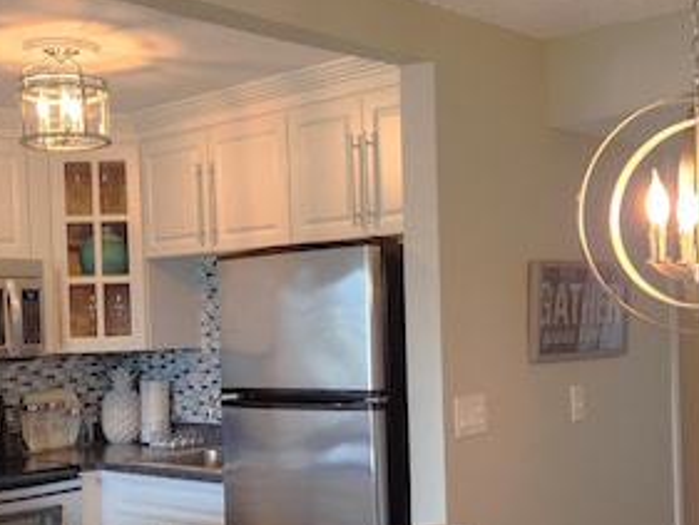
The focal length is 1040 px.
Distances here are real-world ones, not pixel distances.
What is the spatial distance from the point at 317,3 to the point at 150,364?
8.53ft

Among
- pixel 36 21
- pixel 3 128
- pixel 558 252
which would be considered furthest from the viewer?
pixel 3 128

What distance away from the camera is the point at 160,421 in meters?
4.50

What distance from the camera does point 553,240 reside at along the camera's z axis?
3.40 m

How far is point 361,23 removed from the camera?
2.72 m

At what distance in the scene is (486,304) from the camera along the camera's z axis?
10.1ft

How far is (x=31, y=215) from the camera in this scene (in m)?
4.19

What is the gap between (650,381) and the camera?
12.7 ft

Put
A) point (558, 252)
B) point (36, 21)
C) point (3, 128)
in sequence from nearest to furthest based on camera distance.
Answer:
point (36, 21)
point (558, 252)
point (3, 128)

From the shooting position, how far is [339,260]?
3096 mm

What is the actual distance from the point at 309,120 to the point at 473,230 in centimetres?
91

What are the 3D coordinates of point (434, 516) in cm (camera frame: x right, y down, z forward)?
(24, 72, 291)

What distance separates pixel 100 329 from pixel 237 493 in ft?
4.19

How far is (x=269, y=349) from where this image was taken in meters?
3.27

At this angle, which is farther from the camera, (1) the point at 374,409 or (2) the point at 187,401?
(2) the point at 187,401

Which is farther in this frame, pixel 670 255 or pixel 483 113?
pixel 483 113

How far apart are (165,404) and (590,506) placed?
1962 mm

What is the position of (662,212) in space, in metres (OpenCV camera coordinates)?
(0.51, -0.08, 1.73)

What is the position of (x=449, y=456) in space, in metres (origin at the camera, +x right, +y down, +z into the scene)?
(0.28, 0.55, 2.91)

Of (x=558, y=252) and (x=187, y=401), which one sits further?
(x=187, y=401)

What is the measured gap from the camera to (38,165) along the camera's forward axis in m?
4.23

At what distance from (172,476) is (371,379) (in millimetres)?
1067

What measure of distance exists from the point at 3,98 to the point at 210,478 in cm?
161
